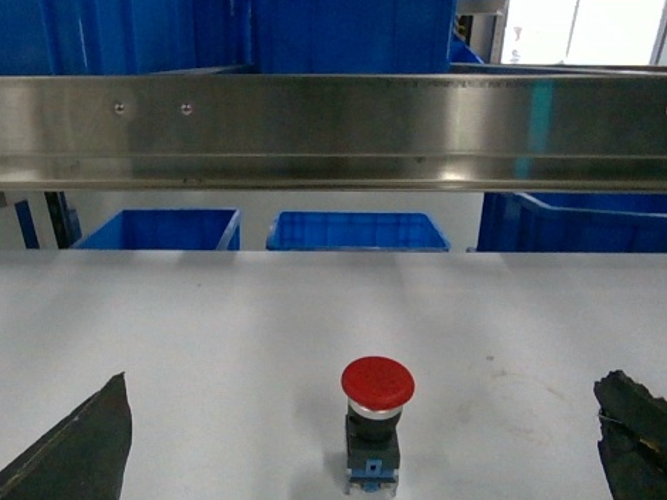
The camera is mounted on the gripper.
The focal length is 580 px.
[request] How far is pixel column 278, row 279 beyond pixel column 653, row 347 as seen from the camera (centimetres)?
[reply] 8.0
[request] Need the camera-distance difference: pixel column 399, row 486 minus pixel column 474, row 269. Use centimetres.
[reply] -23.9
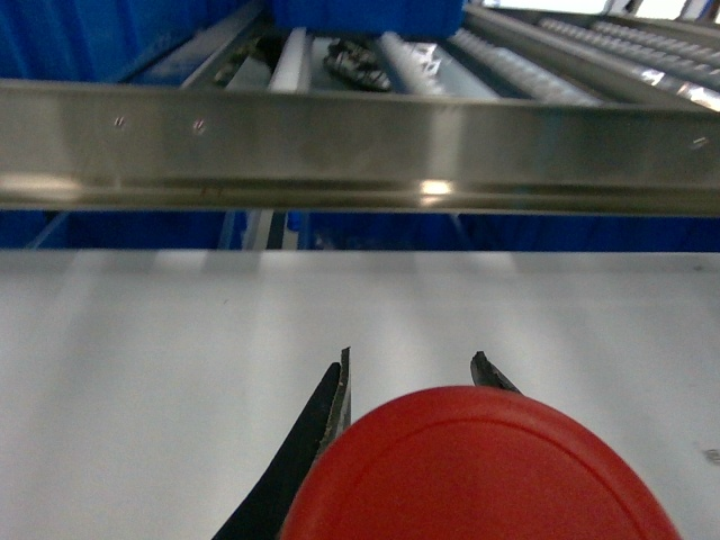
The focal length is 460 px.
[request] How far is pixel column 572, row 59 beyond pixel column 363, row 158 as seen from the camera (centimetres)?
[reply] 29.9
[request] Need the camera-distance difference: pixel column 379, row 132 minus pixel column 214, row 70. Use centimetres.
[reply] -10.8
